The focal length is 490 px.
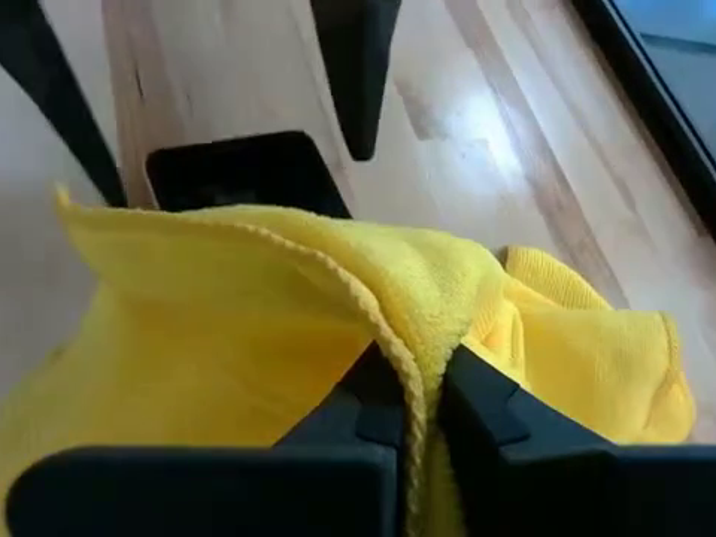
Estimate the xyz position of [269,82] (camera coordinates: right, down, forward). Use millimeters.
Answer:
(-43, -90, 236)

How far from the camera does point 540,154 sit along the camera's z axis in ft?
0.927

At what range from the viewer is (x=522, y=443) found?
0.058 meters

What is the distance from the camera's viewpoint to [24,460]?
0.455 feet

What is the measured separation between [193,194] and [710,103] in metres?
2.594

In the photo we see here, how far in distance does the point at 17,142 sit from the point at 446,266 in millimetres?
169

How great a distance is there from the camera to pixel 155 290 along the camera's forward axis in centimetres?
13.8

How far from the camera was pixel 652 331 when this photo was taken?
0.192 m

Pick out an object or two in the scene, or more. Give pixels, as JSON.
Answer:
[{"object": "yellow cloth", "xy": [288, 322]}]

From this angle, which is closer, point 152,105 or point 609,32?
point 152,105

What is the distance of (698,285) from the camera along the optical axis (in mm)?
281

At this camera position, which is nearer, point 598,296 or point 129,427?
point 129,427

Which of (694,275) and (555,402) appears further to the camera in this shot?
(694,275)

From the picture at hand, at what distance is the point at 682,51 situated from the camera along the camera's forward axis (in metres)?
2.205

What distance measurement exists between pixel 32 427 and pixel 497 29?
336 millimetres

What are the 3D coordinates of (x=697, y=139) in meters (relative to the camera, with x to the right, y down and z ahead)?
(0.233, -0.088, 0.321)

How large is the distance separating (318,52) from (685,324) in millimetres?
250

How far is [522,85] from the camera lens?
0.306 metres
